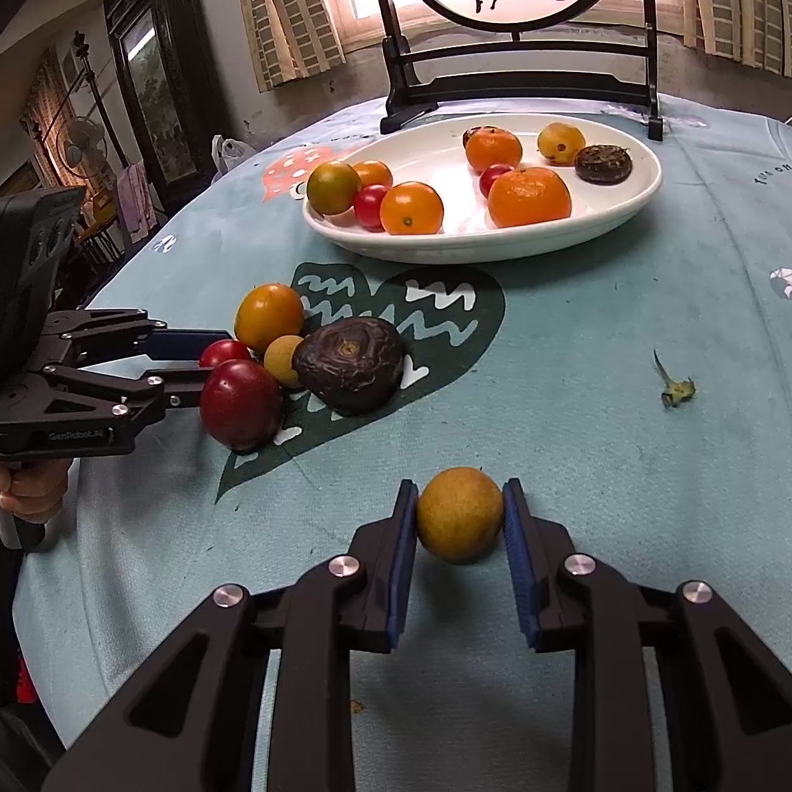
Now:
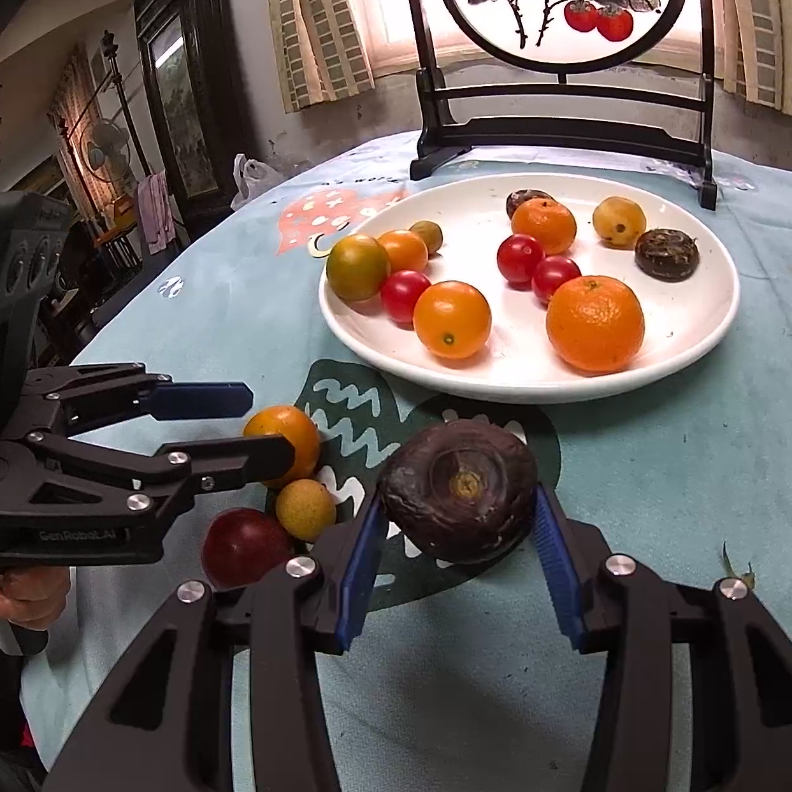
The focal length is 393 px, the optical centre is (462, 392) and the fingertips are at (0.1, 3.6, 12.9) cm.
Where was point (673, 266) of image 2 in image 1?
[607, 170]
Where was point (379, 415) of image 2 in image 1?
[354, 295]
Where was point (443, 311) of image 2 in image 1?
[403, 202]
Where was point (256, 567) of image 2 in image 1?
[243, 401]
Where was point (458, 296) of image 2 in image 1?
[415, 191]
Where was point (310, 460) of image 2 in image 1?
[295, 326]
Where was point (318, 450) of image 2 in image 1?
[302, 322]
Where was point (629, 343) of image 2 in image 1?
[556, 213]
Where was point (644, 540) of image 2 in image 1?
[581, 354]
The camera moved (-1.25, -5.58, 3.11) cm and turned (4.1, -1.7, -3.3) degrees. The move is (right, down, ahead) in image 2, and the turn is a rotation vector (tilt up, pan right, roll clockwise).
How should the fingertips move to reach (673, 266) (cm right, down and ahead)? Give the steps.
Match in image 1: (607, 170)
Lens distortion: too large to triangulate
Estimated depth: about 21.0 cm
Right of the camera: about 13.1 cm
Down from the camera: about -7.9 cm
Offset = (right, down, depth) - fingertips = (13.1, -7.9, 21.0) - (0.1, 3.6, 12.9) = (13.0, -11.5, 8.1) cm
If I closed now, would that point be between the fingertips? no
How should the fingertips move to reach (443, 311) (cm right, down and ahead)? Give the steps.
Match in image 1: (403, 202)
Lens distortion: too large to triangulate
Estimated depth: about 17.4 cm
Right of the camera = (x - centre x) * depth / focal length = (443 - 462) * 17.4 / 393 = -0.8 cm
Down from the camera = (y - centre y) * depth / focal length = (311 - 392) * 17.4 / 393 = -3.6 cm
Offset = (right, down, depth) - fingertips = (-0.8, -3.6, 17.4) - (0.1, 3.6, 12.9) = (-0.9, -7.2, 4.5) cm
If I closed now, would that point be between the fingertips? no
